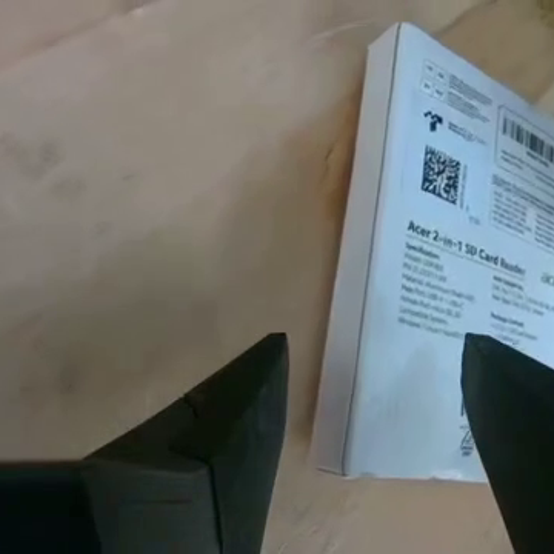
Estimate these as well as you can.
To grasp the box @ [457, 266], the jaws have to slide right.
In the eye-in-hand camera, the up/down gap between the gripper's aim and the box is 1.0 centimeters up.
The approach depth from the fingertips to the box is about 2.9 centimeters.
